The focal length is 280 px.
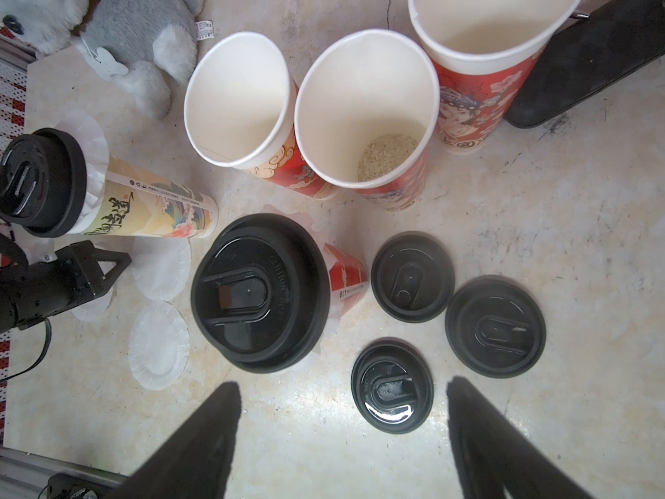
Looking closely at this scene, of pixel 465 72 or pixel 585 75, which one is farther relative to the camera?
pixel 585 75

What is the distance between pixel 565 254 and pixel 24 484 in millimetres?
868

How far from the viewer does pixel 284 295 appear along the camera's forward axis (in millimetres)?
155

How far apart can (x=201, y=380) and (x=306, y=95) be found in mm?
380

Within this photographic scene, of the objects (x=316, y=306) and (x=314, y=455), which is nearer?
(x=316, y=306)

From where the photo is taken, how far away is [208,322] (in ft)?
0.546

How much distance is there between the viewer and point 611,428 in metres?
0.246

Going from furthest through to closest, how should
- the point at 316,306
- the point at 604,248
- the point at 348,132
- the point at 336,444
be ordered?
1. the point at 336,444
2. the point at 604,248
3. the point at 348,132
4. the point at 316,306

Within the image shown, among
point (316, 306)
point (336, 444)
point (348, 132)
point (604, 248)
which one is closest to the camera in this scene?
point (316, 306)

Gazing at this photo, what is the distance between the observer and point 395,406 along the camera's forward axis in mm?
292

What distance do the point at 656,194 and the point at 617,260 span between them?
64 mm

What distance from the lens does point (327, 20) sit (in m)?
0.369

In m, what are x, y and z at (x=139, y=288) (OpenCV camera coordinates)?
(-0.302, 0.057, 0.447)

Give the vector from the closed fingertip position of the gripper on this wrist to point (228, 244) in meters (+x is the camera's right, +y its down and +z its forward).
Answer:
(-0.065, -0.052, 0.072)

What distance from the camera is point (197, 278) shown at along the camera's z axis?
0.168 meters

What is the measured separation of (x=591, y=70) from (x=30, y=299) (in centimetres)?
59.5

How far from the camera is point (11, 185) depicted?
0.807 ft

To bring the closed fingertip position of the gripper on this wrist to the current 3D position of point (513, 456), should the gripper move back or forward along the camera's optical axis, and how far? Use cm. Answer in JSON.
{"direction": "back", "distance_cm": 3.1}

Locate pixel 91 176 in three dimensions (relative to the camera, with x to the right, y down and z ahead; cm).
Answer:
(-20.7, -5.9, 24.4)

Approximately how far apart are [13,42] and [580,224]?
1.023 meters

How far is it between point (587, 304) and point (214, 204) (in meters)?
0.449

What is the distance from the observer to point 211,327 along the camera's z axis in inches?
6.55

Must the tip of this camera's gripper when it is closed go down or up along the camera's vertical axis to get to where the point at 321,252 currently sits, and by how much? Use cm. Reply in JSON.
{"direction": "up", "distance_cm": 4.8}

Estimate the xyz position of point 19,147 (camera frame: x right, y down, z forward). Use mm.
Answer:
(-263, -80, 241)

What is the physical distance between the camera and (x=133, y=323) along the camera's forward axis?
44.6 centimetres

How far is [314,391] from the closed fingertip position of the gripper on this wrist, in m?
0.270

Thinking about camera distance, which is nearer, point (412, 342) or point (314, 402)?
point (412, 342)
